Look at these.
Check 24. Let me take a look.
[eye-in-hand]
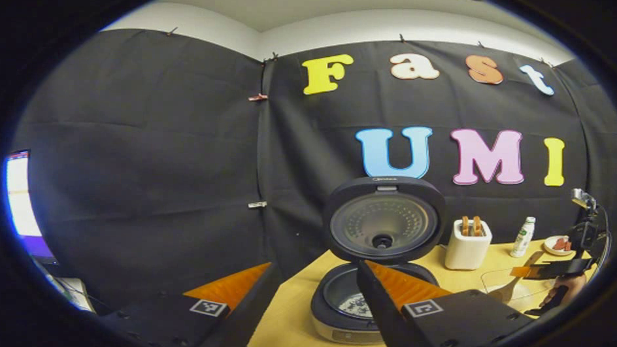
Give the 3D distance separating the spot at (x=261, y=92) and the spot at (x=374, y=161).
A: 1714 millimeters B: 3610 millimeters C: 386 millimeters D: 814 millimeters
D: 814 millimeters
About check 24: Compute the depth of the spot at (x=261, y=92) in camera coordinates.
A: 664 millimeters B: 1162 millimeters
B: 1162 millimeters
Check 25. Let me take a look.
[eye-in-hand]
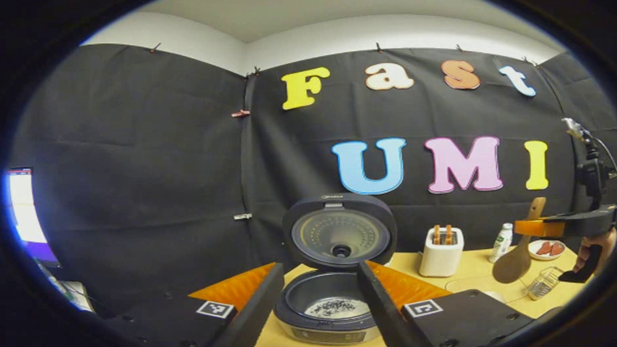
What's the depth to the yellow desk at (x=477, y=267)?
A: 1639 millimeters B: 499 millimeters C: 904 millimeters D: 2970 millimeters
B: 499 millimeters
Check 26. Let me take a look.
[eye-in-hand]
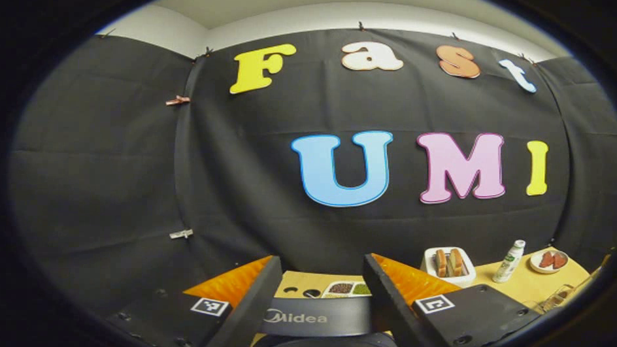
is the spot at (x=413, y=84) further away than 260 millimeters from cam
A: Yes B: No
A: Yes
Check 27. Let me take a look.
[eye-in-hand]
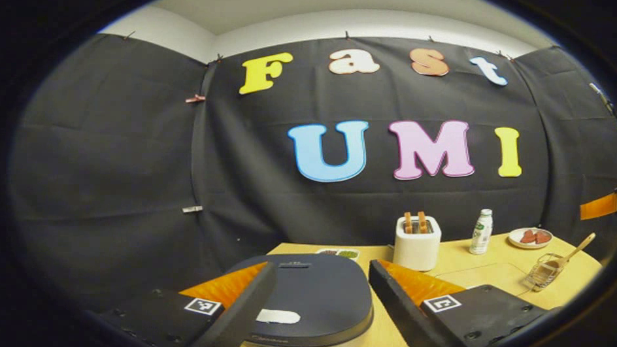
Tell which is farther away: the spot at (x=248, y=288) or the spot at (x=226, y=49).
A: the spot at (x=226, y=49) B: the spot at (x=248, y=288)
A: the spot at (x=226, y=49)
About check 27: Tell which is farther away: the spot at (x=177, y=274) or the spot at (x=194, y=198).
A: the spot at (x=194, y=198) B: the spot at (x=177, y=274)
A: the spot at (x=194, y=198)
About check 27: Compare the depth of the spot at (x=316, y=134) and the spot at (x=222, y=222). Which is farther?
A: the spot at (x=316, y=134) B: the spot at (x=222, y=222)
B: the spot at (x=222, y=222)
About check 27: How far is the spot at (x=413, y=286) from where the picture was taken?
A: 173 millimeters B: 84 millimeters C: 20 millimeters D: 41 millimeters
B: 84 millimeters
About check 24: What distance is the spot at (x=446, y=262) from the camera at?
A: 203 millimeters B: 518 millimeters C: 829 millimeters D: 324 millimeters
B: 518 millimeters
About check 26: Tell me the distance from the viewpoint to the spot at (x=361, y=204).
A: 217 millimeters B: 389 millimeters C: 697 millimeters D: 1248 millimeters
C: 697 millimeters
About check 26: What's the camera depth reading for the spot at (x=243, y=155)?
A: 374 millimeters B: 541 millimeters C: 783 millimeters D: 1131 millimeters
C: 783 millimeters
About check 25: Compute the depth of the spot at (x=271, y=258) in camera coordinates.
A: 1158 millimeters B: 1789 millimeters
A: 1158 millimeters
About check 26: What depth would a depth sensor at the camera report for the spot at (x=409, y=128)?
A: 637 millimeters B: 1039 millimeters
A: 637 millimeters
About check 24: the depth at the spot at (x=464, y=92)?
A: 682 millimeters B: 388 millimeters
A: 682 millimeters
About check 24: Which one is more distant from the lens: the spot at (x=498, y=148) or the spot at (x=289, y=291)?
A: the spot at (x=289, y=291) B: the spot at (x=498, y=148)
B: the spot at (x=498, y=148)
